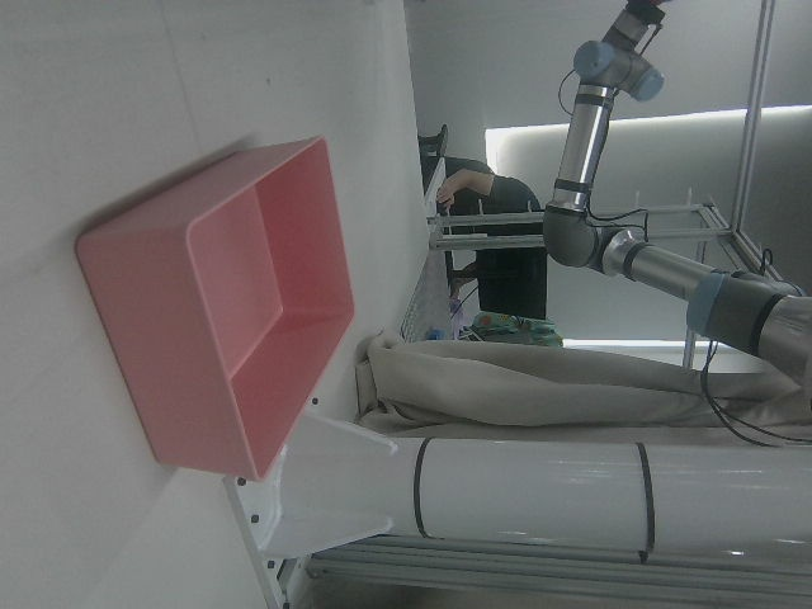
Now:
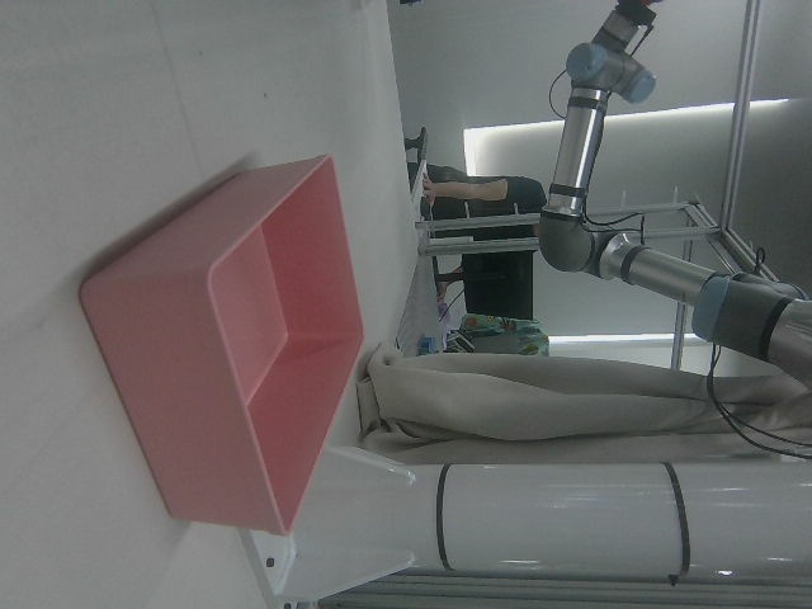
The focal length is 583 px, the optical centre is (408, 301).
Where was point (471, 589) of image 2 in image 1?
[452, 562]
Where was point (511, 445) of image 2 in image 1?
[503, 431]
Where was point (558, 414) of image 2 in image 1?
[550, 401]
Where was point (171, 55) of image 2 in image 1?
[174, 37]
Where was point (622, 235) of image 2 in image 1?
[626, 231]
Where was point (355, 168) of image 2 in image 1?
[362, 157]
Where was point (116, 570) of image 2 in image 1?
[100, 501]
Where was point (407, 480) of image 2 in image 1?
[389, 449]
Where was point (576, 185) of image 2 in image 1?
[581, 181]
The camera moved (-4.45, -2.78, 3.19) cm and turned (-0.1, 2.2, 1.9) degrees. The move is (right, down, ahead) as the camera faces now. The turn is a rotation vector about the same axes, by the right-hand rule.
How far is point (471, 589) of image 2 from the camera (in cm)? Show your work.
Match in image 1: (452, 562)
Lens distortion: small
Corrected for the turn = (452, 562) rotated by (0.1, -2.2, -1.9) degrees = (438, 559)
Shift in x = 438 - 471 = -33 px
Pixels from centre = 438 - 408 = 30 px
Depth = (focal length · move right - pixels from centre · move ahead) / shift = (583 · (-4.45) - 30 · 3.19) / (-33) = (-2594.35 - 95.7) / (-33) = -2690.05 / (-33) = 81.5 cm
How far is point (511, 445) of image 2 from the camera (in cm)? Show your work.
Match in image 1: (503, 431)
Lens distortion: small
Corrected for the turn = (503, 431) rotated by (0.1, -2.2, -1.9) degrees = (484, 426)
Shift in x = 484 - 511 = -27 px
Pixels from centre = 484 - 408 = 76 px
Depth = (focal length · move right - pixels from centre · move ahead) / shift = (583 · (-4.45) - 76 · 3.19) / (-27) = (-2594.35 - 242.44) / (-27) = -2836.79 / (-27) = 105.1 cm
